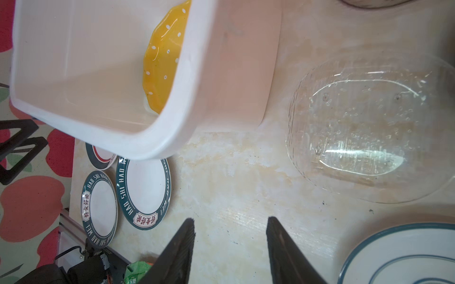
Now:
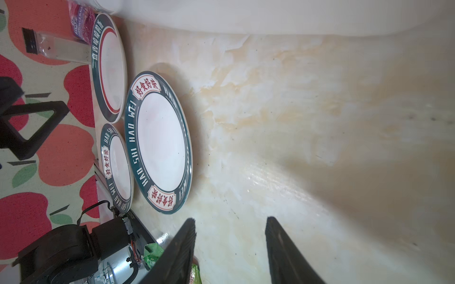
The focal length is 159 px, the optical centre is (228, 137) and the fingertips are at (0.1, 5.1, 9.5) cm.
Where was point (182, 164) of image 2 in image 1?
[163, 190]
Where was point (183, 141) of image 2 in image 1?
[164, 175]
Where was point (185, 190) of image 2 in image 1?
[165, 207]
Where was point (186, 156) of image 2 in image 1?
[166, 184]
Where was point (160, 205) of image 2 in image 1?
[144, 225]
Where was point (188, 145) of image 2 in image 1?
[168, 177]
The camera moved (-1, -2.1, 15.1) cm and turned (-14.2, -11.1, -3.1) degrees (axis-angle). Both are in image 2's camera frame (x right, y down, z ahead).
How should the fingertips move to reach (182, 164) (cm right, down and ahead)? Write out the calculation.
Same point in image 1: (163, 190)
Lens distortion: small, but non-square pixels can throw off triangulation
Estimated depth ≈ 20.6 cm
Right of the camera ≈ -5.9 cm
Down from the camera ≈ 3.2 cm
Offset = (right, down, depth) − fingertips = (-5.9, 3.2, 20.6) − (0.1, 5.1, 9.5) = (-6.0, -1.9, 11.1) cm
Between the fingers? no
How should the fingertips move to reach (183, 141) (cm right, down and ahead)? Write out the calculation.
Same point in image 1: (164, 175)
Lens distortion: small
With the camera's turn undone = (164, 175) rotated by (14.2, 11.1, 3.1) degrees = (198, 131)
Disparity in x = 198 − 183 = 15 px
Pixels from centre = 198 − 228 = -30 px
Depth = (focal length × move right − pixels from centre × move ahead) ÷ disparity = (159 × (-1) − (-30) × 15.1) ÷ 15 = (-159 − (-453)) ÷ 15 = 294 ÷ 15 = 19.6 cm
Right of the camera = (x − centre x) × depth ÷ focal length = (183 − 228) × 19.6 ÷ 159 = -5.5 cm
Down from the camera = (y − centre y) × depth ÷ focal length = (141 − 137) × 19.6 ÷ 159 = 0.5 cm
Offset = (right, down, depth) − fingertips = (-5.5, 0.5, 19.6) − (0.1, 5.1, 9.5) = (-5.6, -4.6, 10.1) cm
Between the fingers? no
